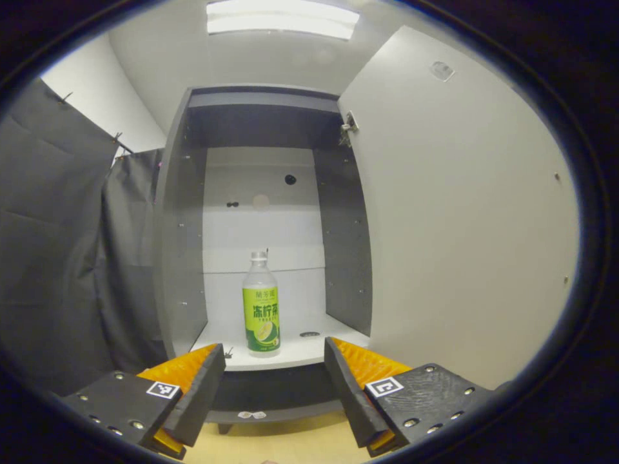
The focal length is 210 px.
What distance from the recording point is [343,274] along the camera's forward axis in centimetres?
49.9

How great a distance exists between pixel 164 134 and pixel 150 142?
49.5 centimetres

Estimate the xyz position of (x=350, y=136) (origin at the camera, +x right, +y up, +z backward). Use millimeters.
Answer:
(98, 232, -397)

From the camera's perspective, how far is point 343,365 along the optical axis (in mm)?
99

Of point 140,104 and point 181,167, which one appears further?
point 140,104

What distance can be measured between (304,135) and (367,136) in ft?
0.970

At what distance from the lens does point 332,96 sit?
1.409 ft

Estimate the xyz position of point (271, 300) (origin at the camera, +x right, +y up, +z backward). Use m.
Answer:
(-0.061, -0.132, -0.324)

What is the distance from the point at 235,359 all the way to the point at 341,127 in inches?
23.14

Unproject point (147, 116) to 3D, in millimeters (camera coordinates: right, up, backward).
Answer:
(-1863, 1651, -1515)

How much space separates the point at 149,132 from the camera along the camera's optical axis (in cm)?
164.3

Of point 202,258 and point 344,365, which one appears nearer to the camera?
point 344,365

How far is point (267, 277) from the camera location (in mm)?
336

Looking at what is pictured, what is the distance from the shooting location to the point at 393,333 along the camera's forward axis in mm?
281

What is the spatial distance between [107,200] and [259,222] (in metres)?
0.966

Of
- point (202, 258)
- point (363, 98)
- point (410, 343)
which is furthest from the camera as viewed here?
point (202, 258)

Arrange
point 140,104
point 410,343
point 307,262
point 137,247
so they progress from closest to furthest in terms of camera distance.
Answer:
point 410,343, point 307,262, point 137,247, point 140,104

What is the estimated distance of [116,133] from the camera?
79.4 cm

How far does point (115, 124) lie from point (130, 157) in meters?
0.808

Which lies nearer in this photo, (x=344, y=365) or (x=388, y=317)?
(x=344, y=365)

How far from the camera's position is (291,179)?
2.152ft

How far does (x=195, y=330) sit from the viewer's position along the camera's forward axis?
360mm

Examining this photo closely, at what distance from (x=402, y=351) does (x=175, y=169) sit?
0.535 metres
